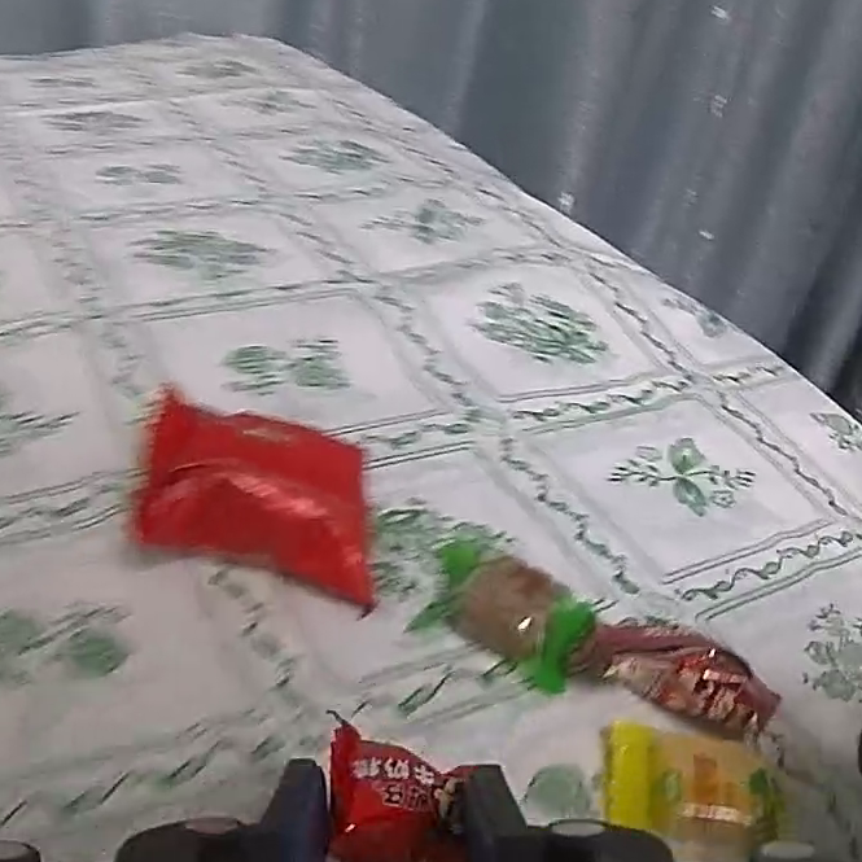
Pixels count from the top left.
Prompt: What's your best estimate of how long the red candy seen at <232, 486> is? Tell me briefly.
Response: Roughly 5.8 centimetres at its longest.

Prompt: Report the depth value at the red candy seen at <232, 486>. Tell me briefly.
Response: Roughly 22.9 centimetres.

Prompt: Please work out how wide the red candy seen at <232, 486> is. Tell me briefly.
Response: That'd be about 3.8 centimetres.

